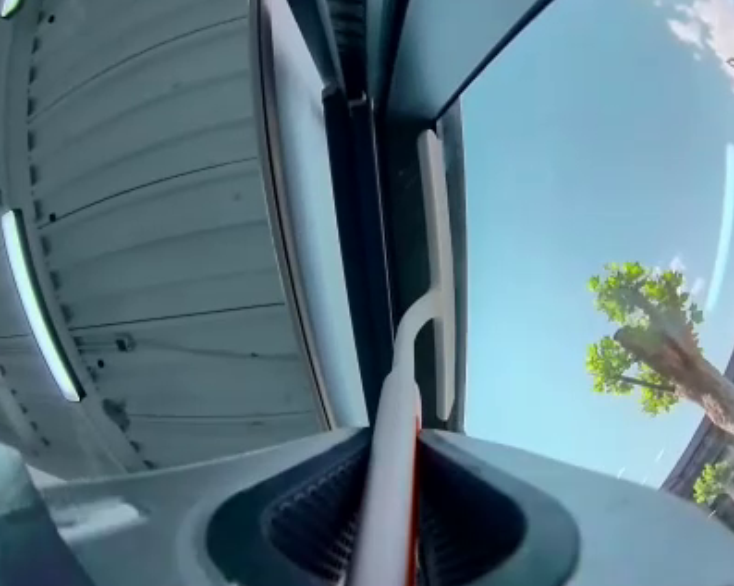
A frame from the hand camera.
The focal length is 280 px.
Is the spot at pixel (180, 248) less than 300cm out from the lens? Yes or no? Yes
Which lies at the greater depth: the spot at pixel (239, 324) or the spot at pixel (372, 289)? The spot at pixel (239, 324)
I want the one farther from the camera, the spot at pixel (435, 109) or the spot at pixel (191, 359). The spot at pixel (191, 359)
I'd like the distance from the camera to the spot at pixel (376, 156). 20.7cm
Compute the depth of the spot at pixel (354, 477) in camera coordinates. 8.7cm
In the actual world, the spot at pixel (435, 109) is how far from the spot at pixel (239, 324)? 145.0cm
